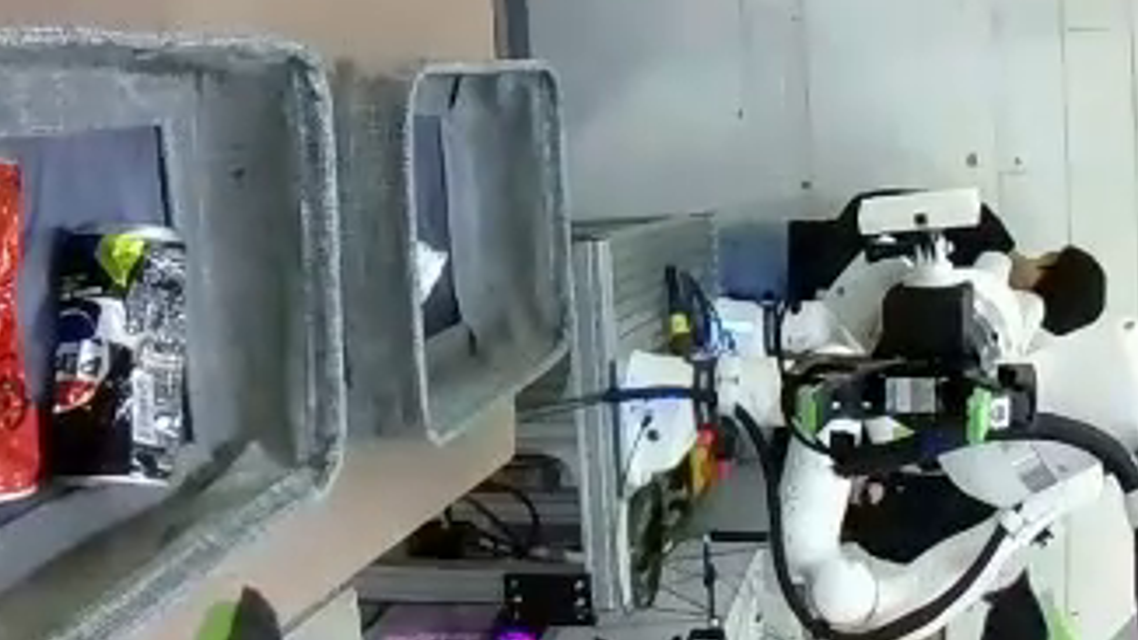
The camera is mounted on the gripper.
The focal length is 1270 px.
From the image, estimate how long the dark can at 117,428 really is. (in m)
roughly 0.106 m
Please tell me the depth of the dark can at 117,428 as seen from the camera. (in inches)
roughly 19.9 in
